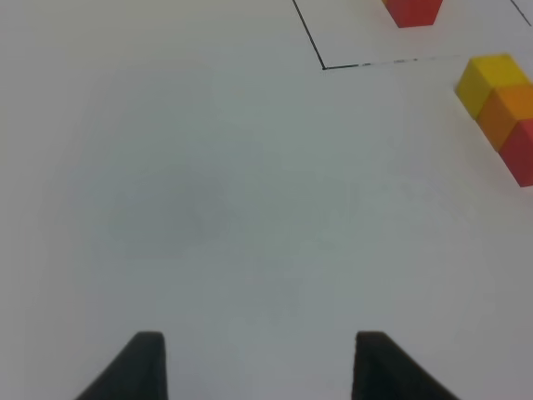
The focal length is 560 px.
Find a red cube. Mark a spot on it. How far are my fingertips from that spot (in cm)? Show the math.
Where the fingertips would meet: at (265, 351), depth ≈ 12.4 cm
Red cube: at (413, 6), depth ≈ 57.8 cm
Forward = object depth - fingertip depth = 57.8 - 12.4 = 45.4 cm
Right of the fingertips ≈ 16.3 cm
Down from the fingertips ≈ -24.1 cm
Total distance = sqrt(forward^2 + right^2 + down^2) = sqrt(45.4^2 + 16.3^2 + (-24.1)^2) = 53.9 cm
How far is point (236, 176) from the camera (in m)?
0.448
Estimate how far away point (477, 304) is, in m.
0.392
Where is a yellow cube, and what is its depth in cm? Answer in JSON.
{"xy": [487, 73], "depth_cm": 49.4}
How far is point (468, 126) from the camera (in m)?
0.505
